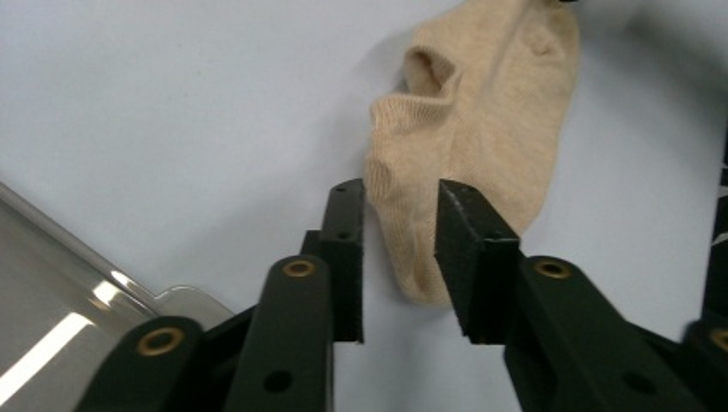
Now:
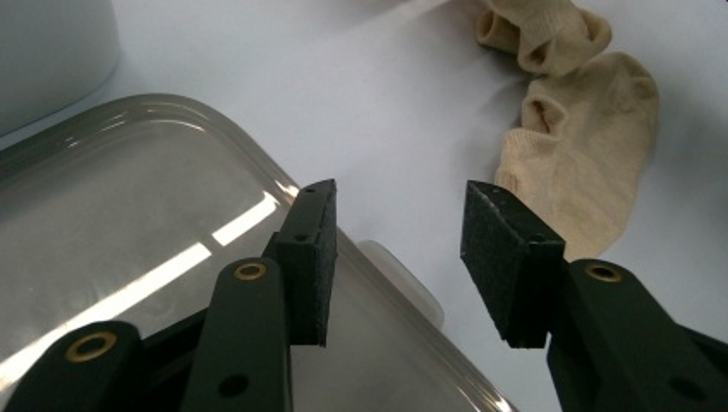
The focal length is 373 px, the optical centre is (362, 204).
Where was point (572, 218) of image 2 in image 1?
hidden
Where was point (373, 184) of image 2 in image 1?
[191, 199]
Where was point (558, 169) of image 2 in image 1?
[456, 140]
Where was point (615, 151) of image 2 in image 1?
[530, 105]
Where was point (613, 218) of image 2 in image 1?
[529, 193]
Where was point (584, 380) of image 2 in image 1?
on the gripper
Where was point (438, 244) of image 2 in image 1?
hidden
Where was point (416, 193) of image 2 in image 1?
[259, 201]
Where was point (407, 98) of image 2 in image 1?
[246, 65]
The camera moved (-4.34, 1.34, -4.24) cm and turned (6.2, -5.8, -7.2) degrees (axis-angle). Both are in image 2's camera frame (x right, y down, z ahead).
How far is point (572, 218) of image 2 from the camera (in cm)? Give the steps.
In image 1: hidden, so can't triangulate
Depth ≈ 17.2 cm
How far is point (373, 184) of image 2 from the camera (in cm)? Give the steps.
In image 1: (191, 199)
Lens distortion: small
Without the rotation = (191, 199) rotated by (-6.2, 5.8, 7.2) degrees = (234, 220)
Shift in x = 234 - 373 = -139 px
Pixels from centre = 234 - 362 = -128 px
Depth = (focal length × move right - pixels from centre × move ahead) / shift = (373 × (-4.34) - (-128) × (-4.24)) / (-139) = (-1618.82 - 542.72) / (-139) = -2161.54 / (-139) = 15.6 cm
